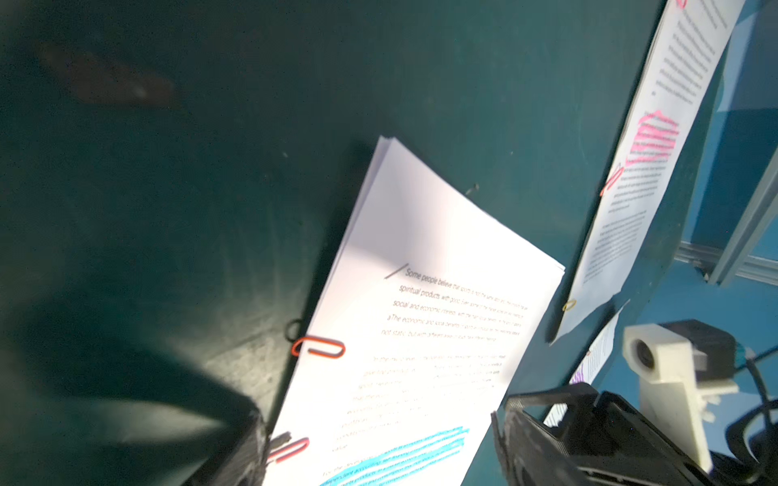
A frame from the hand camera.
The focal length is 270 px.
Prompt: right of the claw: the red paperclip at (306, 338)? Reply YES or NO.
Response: NO

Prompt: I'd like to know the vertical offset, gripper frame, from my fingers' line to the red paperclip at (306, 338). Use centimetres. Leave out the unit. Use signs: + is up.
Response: +2.5

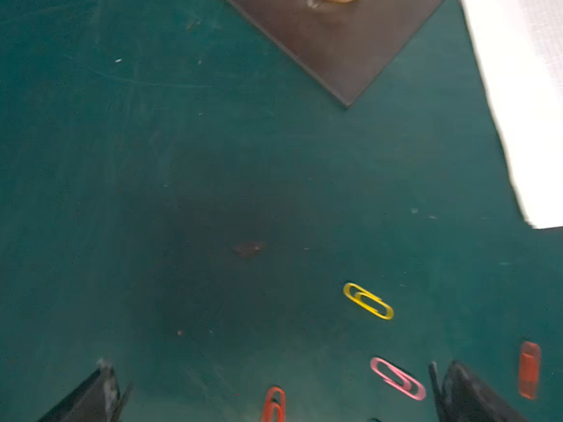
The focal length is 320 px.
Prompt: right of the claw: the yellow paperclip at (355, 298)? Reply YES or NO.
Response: YES

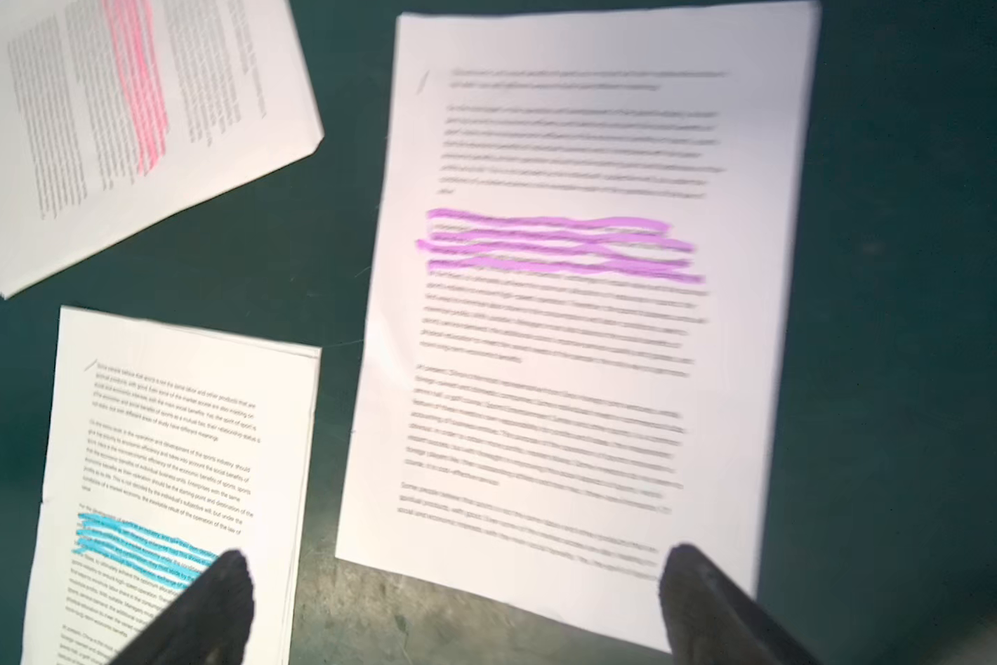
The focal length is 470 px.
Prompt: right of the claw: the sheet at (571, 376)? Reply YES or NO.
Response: YES

